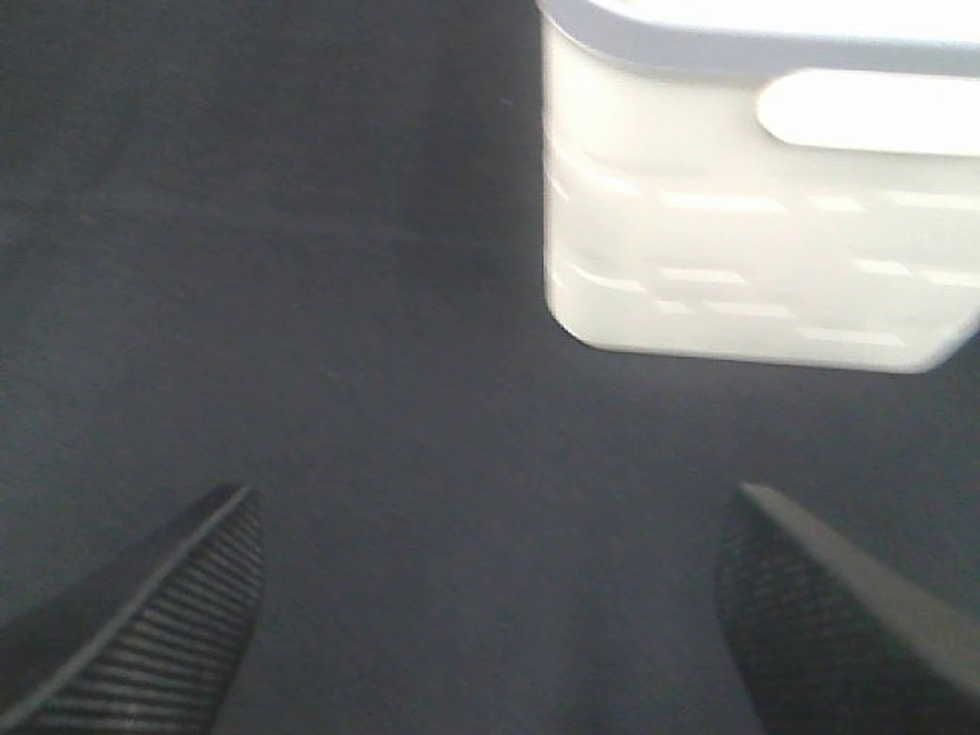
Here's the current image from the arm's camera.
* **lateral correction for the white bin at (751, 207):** right
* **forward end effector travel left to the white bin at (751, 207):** 18 centimetres
